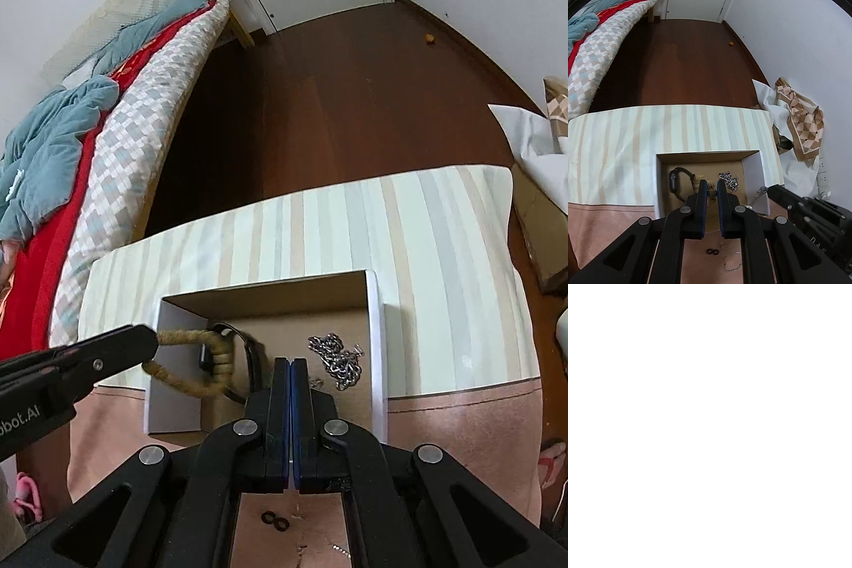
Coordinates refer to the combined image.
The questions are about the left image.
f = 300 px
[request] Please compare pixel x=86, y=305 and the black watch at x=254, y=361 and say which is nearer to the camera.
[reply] the black watch at x=254, y=361
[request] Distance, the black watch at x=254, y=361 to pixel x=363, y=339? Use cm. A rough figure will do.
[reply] 10cm
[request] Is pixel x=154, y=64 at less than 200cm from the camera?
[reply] yep
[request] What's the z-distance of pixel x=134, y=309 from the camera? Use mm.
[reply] 362mm
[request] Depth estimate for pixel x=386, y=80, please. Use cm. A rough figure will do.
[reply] 95cm
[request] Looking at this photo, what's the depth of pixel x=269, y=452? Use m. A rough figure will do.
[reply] 0.07m
